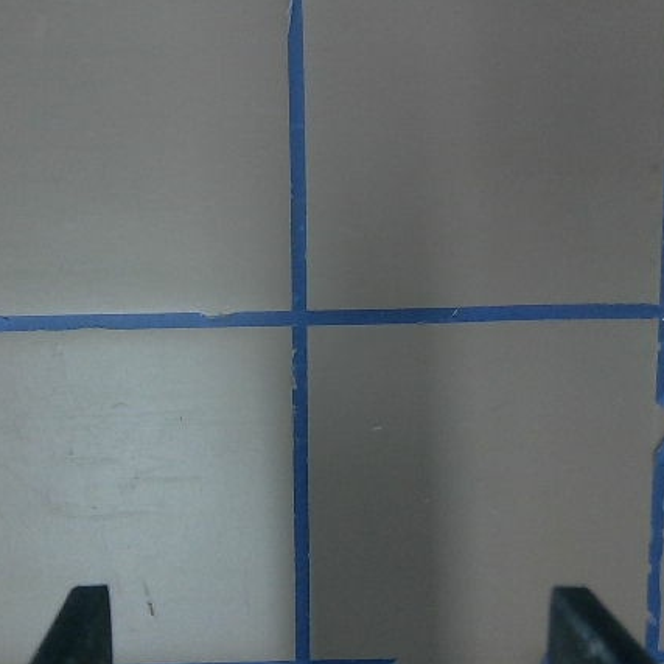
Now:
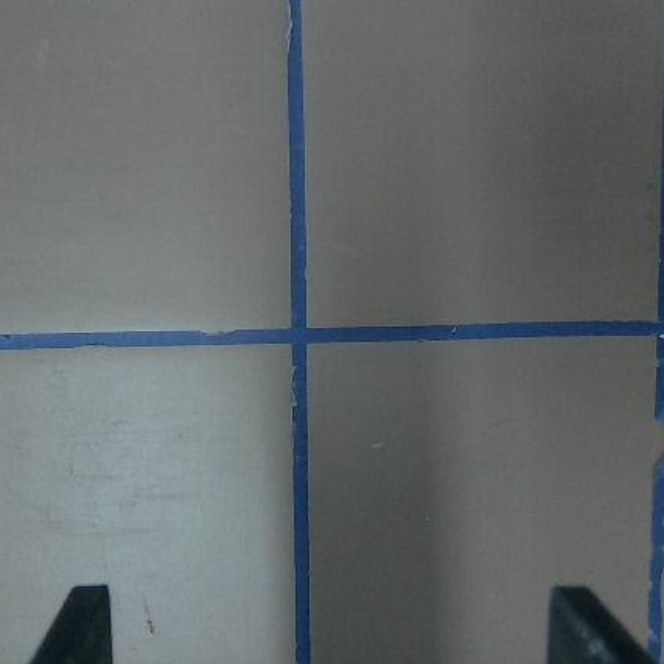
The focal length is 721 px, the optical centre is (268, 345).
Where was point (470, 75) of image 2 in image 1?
[473, 54]
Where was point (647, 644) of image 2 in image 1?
[646, 629]
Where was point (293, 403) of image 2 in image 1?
[293, 386]
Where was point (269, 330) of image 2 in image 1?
[269, 312]
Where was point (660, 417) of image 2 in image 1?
[660, 401]
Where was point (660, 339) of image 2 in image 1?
[662, 322]
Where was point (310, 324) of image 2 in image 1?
[310, 306]
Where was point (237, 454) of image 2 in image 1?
[237, 437]
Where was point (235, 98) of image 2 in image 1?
[235, 78]
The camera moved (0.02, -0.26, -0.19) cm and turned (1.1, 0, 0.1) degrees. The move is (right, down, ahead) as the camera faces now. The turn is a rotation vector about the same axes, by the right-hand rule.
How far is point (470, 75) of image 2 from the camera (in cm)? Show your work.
Same point in image 1: (473, 54)
Lens distortion: small
With the camera's turn undone = (473, 54) rotated by (-1.1, 0, -0.1) degrees = (471, 70)
Disparity in y = 70 - 75 = -5 px, too small to triangulate
Depth ≈ 45.9 cm
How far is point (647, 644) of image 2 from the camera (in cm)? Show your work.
Same point in image 1: (646, 629)
Lens distortion: small
With the camera's turn undone = (646, 629) rotated by (-1.1, 0, -0.1) degrees = (649, 644)
Disparity in x = 649 - 647 = 2 px, too small to triangulate
Depth ≈ 49.2 cm
